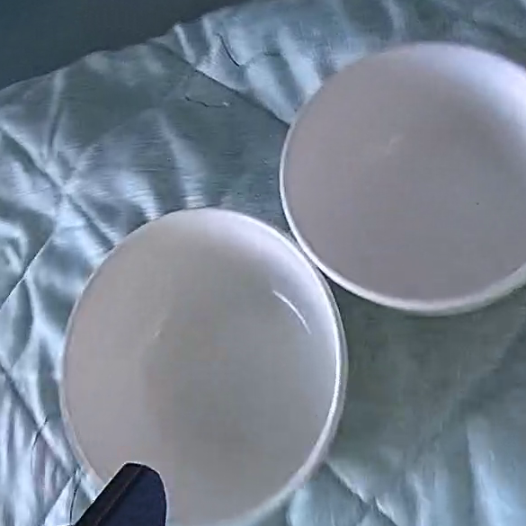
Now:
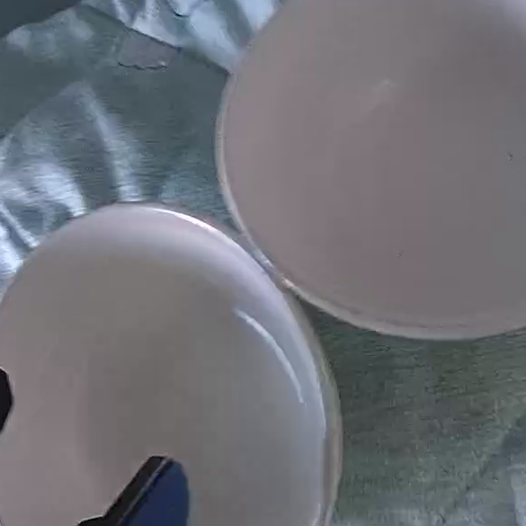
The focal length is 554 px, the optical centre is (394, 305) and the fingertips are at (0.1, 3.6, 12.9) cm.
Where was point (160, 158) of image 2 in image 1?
[221, 177]
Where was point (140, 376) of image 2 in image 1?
[197, 340]
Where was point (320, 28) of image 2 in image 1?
[354, 97]
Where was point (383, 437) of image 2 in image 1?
[374, 390]
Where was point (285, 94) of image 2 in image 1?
[327, 143]
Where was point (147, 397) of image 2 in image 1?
[202, 360]
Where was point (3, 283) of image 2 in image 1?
[79, 263]
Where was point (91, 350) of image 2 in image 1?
[160, 317]
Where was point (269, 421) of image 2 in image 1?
[292, 378]
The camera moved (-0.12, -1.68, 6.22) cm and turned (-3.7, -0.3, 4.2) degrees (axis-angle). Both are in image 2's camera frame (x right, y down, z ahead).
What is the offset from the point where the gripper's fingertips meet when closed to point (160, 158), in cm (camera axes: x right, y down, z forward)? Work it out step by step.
Match in image 1: (221, 177)
Lens distortion: too large to triangulate
Depth by eye ≈ 18.1 cm
Right of the camera ≈ -8.4 cm
Down from the camera ≈ -5.3 cm
From the fingertips = (right, down, depth) - fingertips = (-8.4, -5.3, 18.1) - (0.1, 3.6, 12.9) = (-8.5, -8.9, 5.2) cm
Would closing now pinch that exact spot? no
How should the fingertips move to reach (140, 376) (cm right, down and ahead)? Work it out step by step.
Match in image 1: (197, 340)
Lens distortion: too large to triangulate
Depth by eye ≈ 16.2 cm
Right of the camera ≈ -8.1 cm
Down from the camera ≈ 2.2 cm
From the fingertips = (right, down, depth) - fingertips = (-8.1, 2.2, 16.2) - (0.1, 3.6, 12.9) = (-8.2, -1.4, 3.3) cm
Would closing now pinch that exact spot? no
